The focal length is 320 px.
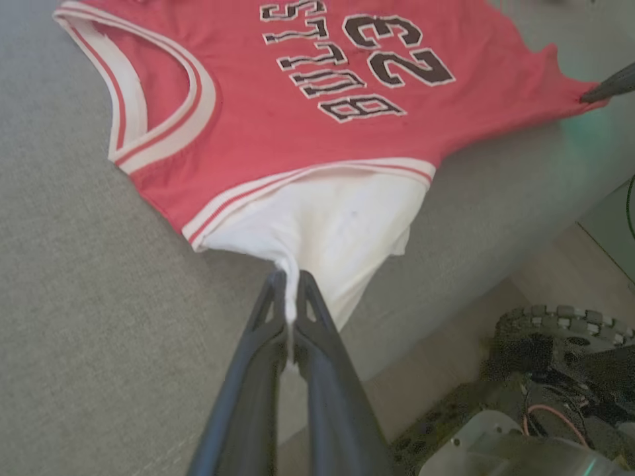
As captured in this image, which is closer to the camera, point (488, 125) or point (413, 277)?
point (413, 277)

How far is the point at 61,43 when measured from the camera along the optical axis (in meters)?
0.226

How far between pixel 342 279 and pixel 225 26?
252 millimetres

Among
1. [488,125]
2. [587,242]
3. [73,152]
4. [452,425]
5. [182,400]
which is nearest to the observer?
[182,400]

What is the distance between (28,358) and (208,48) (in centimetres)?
24.5

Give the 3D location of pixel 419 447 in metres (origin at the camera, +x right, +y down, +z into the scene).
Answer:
(0.132, 0.272, 0.414)

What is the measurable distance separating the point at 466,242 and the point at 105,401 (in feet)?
0.879

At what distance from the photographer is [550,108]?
1.060 feet

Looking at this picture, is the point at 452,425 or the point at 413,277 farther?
the point at 452,425

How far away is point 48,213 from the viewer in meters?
0.173

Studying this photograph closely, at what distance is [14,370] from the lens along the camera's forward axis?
0.465 feet

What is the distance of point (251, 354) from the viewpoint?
0.228 ft

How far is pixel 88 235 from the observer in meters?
0.175

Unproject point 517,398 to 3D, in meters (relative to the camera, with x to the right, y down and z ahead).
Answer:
(0.274, 0.221, 0.449)

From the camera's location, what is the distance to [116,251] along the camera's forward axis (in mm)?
176

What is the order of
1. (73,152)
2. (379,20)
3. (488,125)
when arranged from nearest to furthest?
(73,152), (488,125), (379,20)

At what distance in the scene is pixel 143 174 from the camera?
7.67 inches

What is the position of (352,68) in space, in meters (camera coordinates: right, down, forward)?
(0.029, -0.145, 0.284)

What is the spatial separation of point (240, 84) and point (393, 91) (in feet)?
0.419

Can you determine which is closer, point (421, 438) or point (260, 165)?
point (260, 165)

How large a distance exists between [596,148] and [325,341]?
44.0 cm

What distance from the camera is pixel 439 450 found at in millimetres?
387
